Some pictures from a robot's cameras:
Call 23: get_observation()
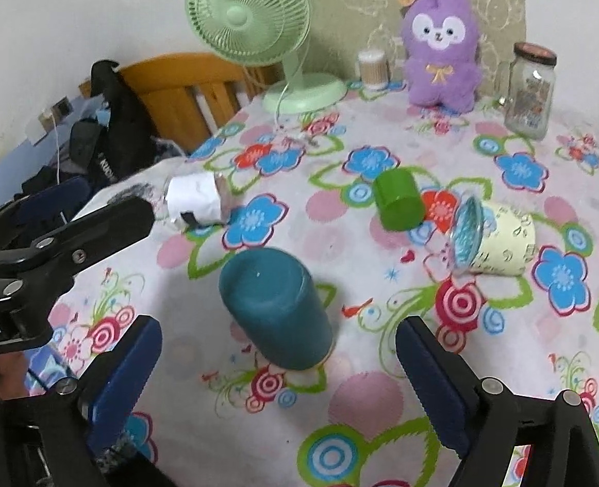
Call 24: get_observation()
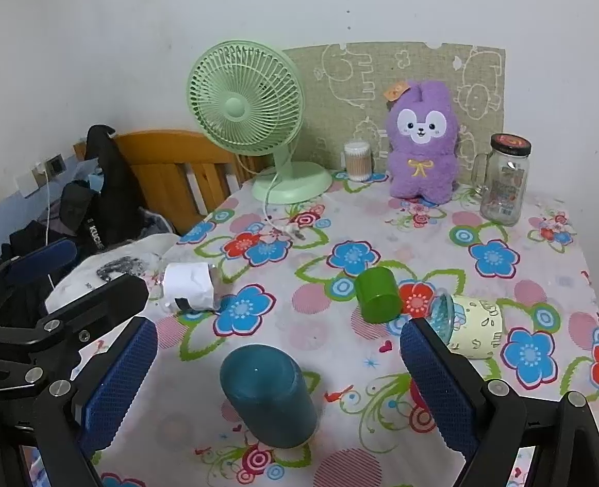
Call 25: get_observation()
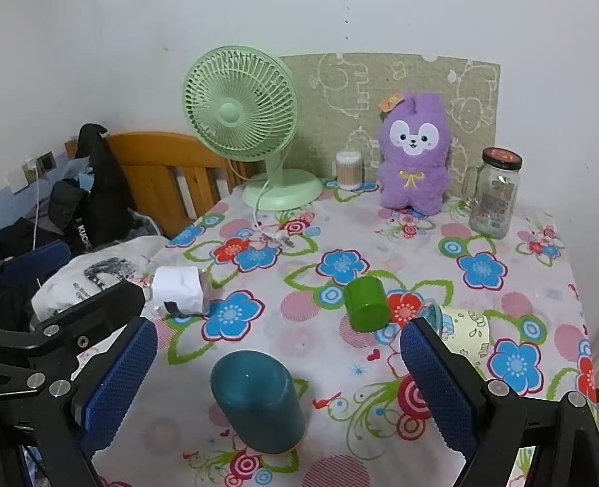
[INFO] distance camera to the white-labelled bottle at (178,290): 37.4 centimeters
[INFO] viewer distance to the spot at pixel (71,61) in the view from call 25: 83.7 centimeters
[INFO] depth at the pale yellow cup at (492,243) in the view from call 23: 22.9 centimeters
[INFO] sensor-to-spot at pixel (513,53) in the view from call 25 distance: 40.1 centimeters
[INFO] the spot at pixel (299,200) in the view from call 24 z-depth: 62.3 centimeters
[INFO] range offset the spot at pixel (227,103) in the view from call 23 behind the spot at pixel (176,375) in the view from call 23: 51.7 centimeters
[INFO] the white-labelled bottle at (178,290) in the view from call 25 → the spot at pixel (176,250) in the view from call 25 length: 18.8 centimeters
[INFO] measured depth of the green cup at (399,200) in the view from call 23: 29.8 centimeters
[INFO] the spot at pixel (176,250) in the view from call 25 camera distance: 54.2 centimeters
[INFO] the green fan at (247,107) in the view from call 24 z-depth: 47.6 centimeters
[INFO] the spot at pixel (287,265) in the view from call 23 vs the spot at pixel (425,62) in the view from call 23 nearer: The spot at pixel (287,265) in the view from call 23
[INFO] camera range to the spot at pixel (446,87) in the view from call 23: 43.5 centimeters
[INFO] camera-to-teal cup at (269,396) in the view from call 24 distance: 19.4 centimeters
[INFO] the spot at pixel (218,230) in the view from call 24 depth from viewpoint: 58.2 centimeters
